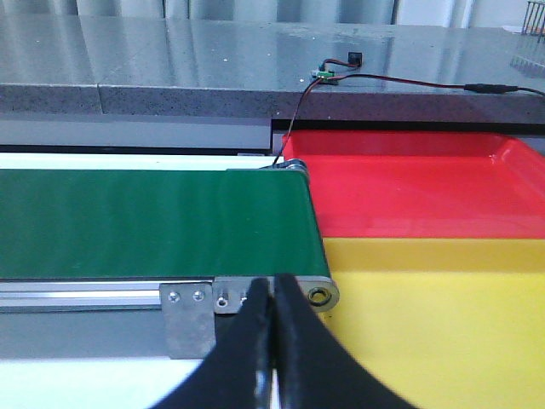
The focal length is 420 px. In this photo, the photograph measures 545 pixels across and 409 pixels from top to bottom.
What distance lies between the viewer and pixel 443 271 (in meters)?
0.38

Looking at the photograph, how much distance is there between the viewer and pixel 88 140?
58.5cm

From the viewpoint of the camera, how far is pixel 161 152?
59.5cm

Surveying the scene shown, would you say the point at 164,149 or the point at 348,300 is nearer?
the point at 348,300

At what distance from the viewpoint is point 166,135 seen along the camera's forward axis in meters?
0.58

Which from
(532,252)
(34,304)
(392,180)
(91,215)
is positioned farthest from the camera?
(392,180)

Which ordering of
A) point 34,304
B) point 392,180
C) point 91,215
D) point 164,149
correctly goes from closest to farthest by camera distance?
point 34,304
point 91,215
point 392,180
point 164,149

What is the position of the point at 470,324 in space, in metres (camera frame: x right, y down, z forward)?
(0.155, 0.100, 0.327)

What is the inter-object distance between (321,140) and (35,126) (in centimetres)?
38.8

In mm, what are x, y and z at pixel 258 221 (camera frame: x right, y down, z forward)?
(-9, 21, 323)

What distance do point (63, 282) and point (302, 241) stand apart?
15.8 cm

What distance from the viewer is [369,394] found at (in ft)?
0.21

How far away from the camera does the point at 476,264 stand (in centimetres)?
37.7

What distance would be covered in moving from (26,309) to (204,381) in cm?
26.1

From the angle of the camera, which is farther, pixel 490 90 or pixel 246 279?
pixel 490 90

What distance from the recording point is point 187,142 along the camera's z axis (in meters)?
0.59

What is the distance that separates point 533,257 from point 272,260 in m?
0.25

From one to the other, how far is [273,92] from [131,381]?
0.37 meters

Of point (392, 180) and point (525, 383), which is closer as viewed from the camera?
point (525, 383)

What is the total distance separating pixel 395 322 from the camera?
0.33 m

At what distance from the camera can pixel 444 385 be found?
28.1 centimetres

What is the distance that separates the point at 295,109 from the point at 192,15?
671 mm

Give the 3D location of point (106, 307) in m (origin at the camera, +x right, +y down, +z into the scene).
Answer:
(-0.106, 0.073, 0.273)
